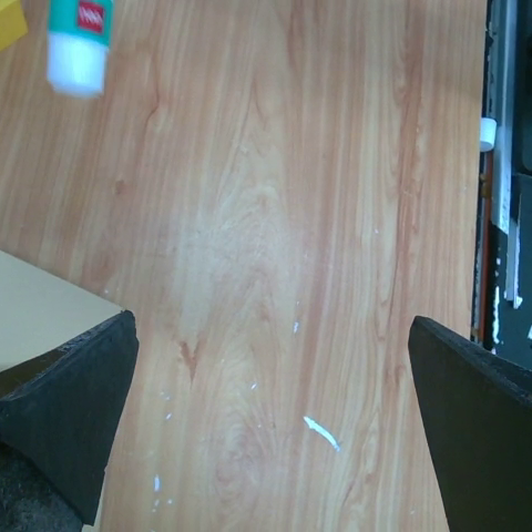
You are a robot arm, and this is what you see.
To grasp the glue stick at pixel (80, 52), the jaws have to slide left.
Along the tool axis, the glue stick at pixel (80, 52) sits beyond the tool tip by 67 mm.
